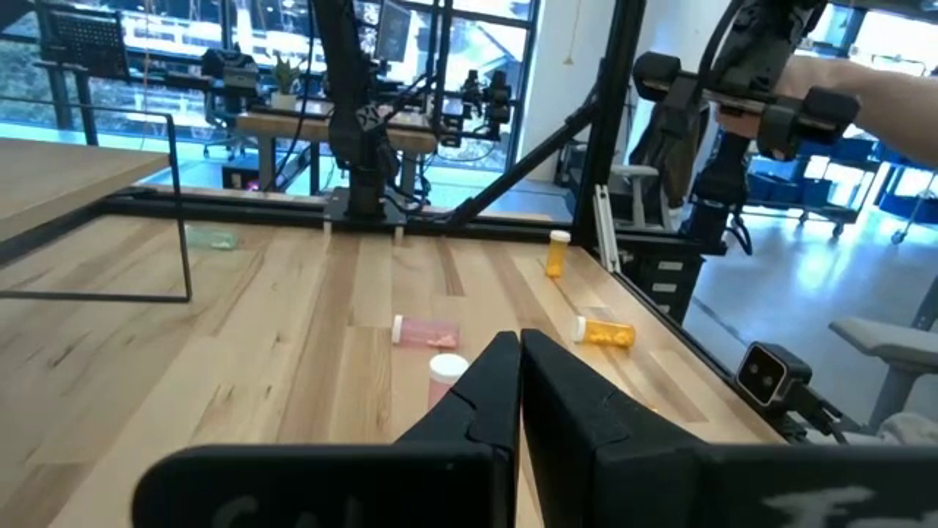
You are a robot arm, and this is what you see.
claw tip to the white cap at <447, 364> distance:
22 cm.
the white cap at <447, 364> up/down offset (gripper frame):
Down: 12 cm.
